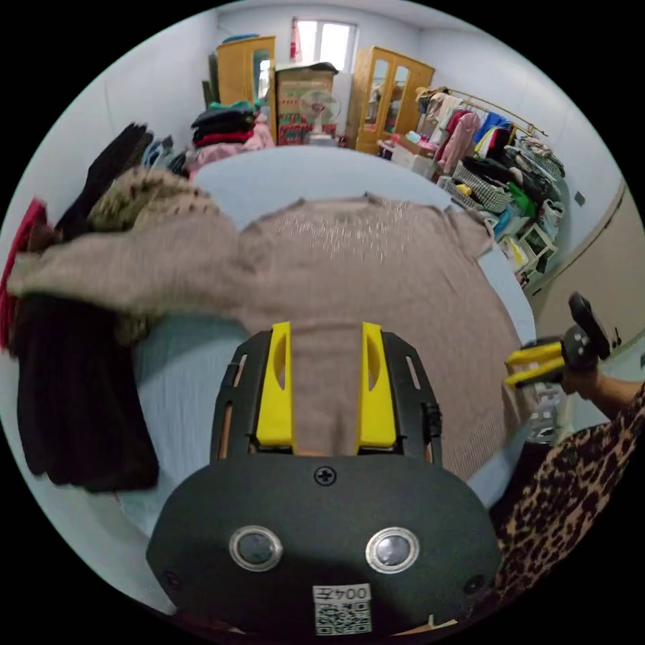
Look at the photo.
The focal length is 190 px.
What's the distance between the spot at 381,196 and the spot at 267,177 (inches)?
13.4 in
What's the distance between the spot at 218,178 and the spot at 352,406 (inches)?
28.9 in
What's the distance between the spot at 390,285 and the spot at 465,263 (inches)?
9.2 in
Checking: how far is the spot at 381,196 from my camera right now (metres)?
Approximately 0.419 m.
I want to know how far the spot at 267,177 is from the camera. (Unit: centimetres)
44.5 cm, roughly.
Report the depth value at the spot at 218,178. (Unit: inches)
The depth is 17.6 in.
